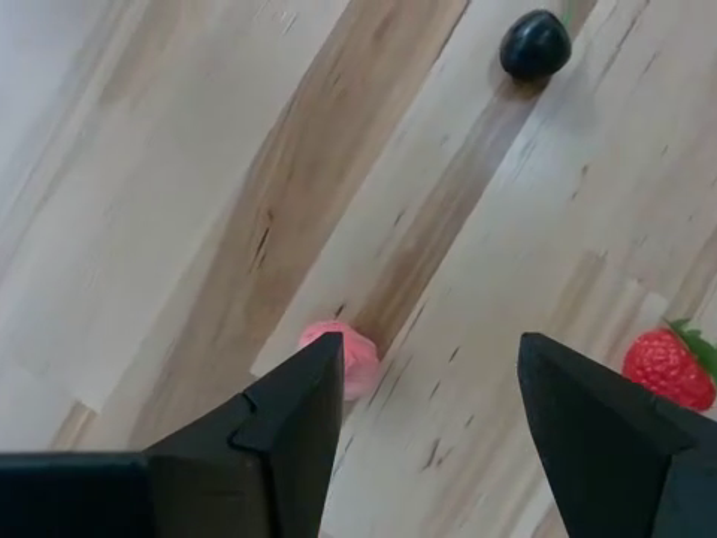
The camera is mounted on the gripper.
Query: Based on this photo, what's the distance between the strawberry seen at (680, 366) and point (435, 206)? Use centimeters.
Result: 10.7
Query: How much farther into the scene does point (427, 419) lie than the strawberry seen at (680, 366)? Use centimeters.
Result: 3.7
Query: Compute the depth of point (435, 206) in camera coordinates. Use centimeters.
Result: 19.6
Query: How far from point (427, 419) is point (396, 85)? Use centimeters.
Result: 13.7
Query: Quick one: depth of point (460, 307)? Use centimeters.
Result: 19.4
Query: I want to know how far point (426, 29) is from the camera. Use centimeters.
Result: 19.8
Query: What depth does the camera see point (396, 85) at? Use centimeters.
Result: 19.9
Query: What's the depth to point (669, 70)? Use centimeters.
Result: 18.8
